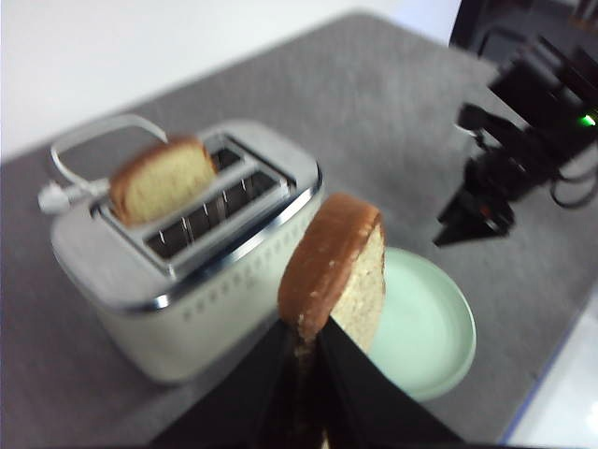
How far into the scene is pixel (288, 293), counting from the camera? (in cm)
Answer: 11.6
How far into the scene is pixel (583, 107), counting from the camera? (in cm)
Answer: 39.4
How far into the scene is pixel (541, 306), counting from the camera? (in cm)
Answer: 57.4
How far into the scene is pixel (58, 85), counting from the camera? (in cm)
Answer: 69.5
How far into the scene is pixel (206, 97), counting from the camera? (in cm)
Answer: 83.2
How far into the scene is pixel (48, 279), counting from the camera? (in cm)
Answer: 55.5
